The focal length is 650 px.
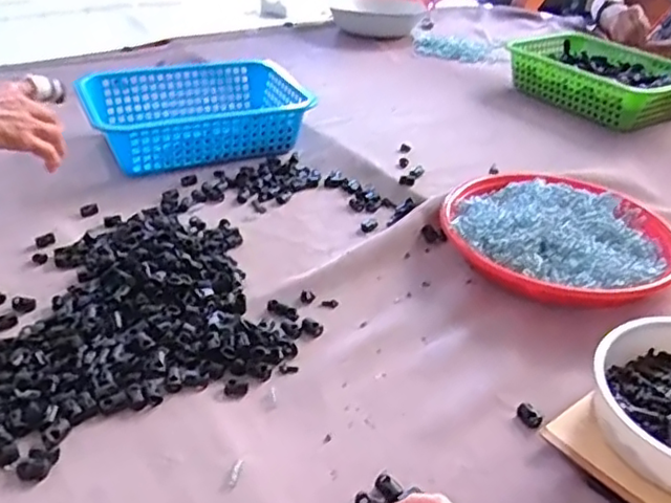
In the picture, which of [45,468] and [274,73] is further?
[274,73]

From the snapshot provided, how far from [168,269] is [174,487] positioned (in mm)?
237

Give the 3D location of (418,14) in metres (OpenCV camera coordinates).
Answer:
(0.189, -0.538, 1.471)

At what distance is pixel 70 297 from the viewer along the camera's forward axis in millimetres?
622

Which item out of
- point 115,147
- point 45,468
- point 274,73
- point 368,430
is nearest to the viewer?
point 45,468

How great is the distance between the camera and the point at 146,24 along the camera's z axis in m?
1.466

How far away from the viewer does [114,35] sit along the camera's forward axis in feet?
4.618

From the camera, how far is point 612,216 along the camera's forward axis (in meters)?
0.746

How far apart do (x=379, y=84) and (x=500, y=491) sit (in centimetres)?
82.7

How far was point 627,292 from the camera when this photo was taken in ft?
2.012

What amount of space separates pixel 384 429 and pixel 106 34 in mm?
1192

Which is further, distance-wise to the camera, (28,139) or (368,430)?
(28,139)

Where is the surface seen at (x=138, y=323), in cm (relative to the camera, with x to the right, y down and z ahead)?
(-17.3, 6.3, 57.7)

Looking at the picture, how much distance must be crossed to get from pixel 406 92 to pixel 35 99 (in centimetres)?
62.1

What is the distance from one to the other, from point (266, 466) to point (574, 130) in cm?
78.5

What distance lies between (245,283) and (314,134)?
1.207 ft

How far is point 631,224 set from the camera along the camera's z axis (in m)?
0.737

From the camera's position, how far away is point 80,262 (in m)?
0.668

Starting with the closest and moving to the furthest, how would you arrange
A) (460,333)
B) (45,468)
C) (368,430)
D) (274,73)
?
(45,468) < (368,430) < (460,333) < (274,73)

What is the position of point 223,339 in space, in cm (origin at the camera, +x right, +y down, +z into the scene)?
(-9.7, 7.6, 56.5)

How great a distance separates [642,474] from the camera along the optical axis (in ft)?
1.542

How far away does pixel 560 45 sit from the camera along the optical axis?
4.121 feet
